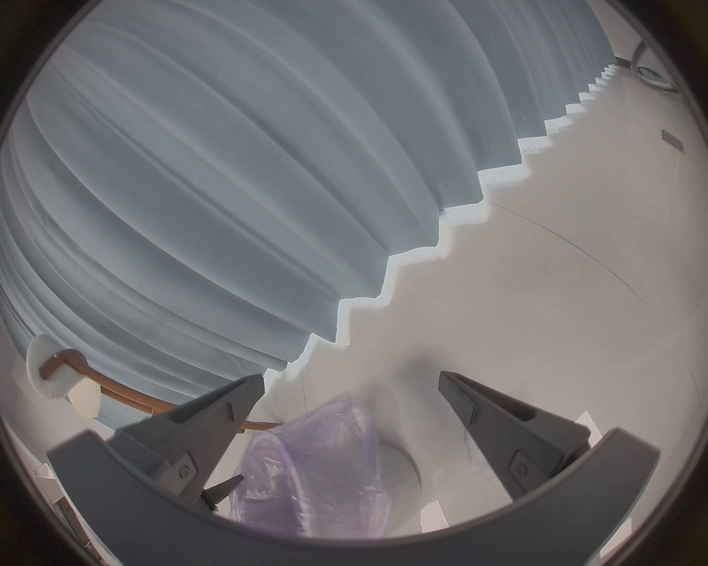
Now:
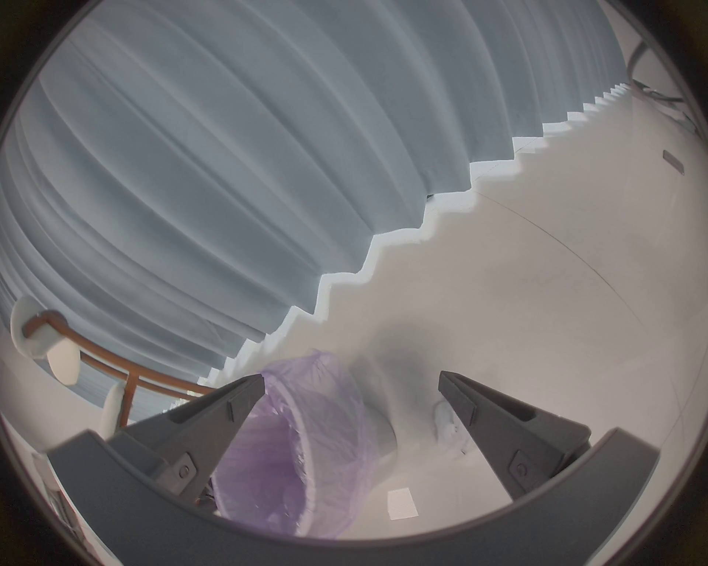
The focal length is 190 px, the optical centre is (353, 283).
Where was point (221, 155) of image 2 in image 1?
[228, 190]
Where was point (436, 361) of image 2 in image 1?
hidden
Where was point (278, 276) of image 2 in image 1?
[296, 307]
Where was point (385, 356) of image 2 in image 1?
[412, 381]
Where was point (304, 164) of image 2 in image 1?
[314, 192]
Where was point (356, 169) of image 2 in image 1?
[366, 193]
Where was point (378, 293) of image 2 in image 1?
[399, 315]
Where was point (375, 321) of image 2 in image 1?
[398, 345]
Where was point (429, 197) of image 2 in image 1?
[441, 211]
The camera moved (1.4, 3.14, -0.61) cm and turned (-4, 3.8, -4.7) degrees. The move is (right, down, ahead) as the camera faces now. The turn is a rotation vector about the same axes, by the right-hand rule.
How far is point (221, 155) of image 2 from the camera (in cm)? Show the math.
Same point in image 1: (228, 190)
Lens distortion: too large to triangulate
Depth by eye ~ 28.0 cm
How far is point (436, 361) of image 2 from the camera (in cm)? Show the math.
Same point in image 1: hidden, so can't triangulate
Depth by eye ~ 31.9 cm
